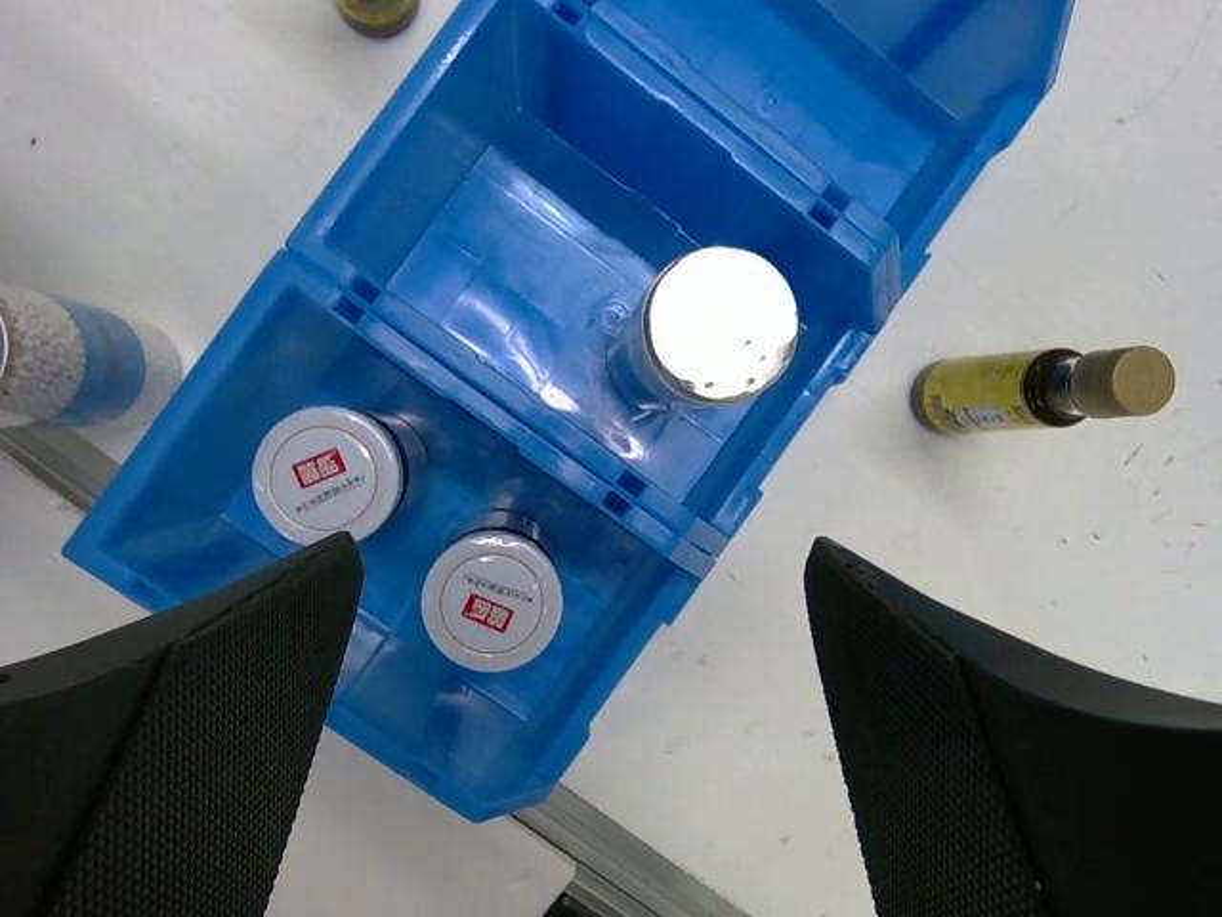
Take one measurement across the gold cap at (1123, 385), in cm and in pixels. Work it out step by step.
True size ~ 2.7 cm
Opposite edges: (1121, 347), (1125, 416)
Size in the image = sqrt((1125 - 1121)**2 + (416 - 347)**2) = 69 px
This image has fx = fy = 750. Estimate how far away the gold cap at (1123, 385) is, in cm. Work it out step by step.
Distance = focal length * true size / size in the image = 750 * 2.7 / 69 = 29.3 cm
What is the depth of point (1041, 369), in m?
0.335
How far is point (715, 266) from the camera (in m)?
0.273
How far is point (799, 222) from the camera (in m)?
0.323
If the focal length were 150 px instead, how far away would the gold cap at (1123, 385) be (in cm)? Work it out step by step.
Distance = focal length * true size / size in the image = 150 * 2.7 / 69 = 5.9 cm
